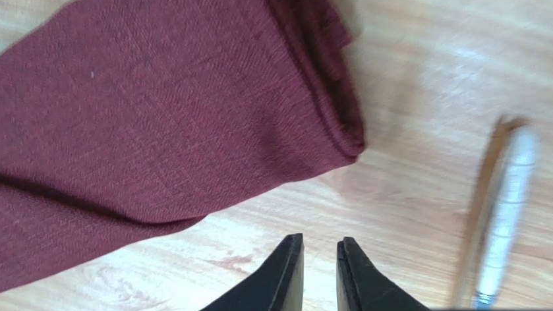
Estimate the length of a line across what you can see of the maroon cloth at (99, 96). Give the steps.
Physical span ≈ 10.1 cm
Edges: (67, 4), (148, 237)
Span in pixels = √((148 − 67)² + (237 − 4)²) = 247 px
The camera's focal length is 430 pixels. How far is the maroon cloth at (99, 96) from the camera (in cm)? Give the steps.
Depth = focal length × physical span / span in pixels = 430 × 10.1 / 247 = 17.6 cm
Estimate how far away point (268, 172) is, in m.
0.18
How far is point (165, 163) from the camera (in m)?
0.18
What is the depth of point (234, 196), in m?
0.18
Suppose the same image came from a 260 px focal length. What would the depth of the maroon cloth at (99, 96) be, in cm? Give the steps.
Depth = focal length × physical span / span in pixels = 260 × 10.1 / 247 = 10.6 cm
